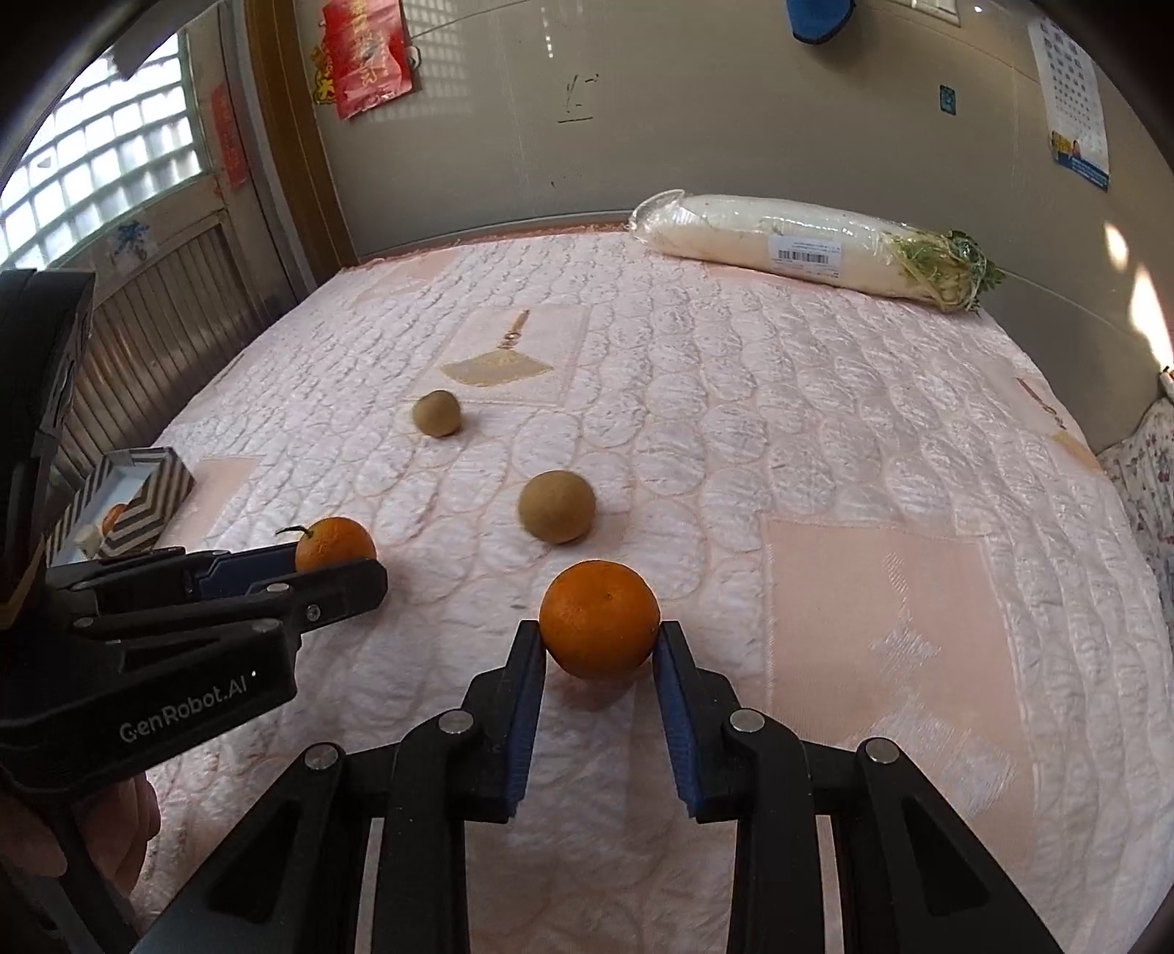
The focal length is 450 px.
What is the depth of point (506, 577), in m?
0.162
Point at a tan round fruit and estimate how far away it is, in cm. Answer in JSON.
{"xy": [556, 505], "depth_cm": 15.5}
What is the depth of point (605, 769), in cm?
11.4
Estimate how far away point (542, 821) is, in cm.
10.6
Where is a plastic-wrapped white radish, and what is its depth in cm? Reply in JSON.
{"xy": [780, 236], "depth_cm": 28.5}
